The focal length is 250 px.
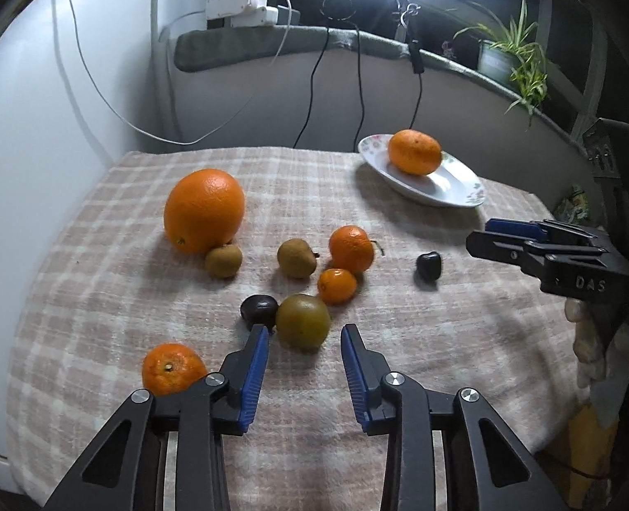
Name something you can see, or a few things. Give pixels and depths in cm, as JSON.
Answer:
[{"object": "dark cherry", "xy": [259, 312], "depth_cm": 14.6}, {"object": "checked cloth", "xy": [103, 256], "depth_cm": 17.7}, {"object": "tiny orange fruit", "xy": [337, 285], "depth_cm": 16.6}, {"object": "medium mandarin", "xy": [351, 248], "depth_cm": 17.5}, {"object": "small mandarin", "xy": [172, 368], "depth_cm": 10.2}, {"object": "greenish-brown fruit", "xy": [303, 326], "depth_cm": 13.5}]

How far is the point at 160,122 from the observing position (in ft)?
1.322

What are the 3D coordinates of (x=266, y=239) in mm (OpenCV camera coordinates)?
(-41, -14, 214)

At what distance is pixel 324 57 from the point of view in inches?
13.56

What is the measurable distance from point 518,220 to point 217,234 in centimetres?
42.0

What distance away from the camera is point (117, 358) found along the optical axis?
122mm

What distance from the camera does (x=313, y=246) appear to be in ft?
0.700

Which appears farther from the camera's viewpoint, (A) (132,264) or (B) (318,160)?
(B) (318,160)

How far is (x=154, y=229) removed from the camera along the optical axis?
207 millimetres

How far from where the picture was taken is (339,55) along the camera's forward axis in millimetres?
343

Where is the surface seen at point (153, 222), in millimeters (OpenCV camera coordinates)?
(-157, -34, 213)

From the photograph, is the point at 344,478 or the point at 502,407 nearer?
the point at 344,478

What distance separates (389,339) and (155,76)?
0.566 meters

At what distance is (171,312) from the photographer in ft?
0.502

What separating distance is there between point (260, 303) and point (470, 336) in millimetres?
158

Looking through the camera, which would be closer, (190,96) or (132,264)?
(132,264)

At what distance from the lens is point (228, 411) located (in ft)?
0.208
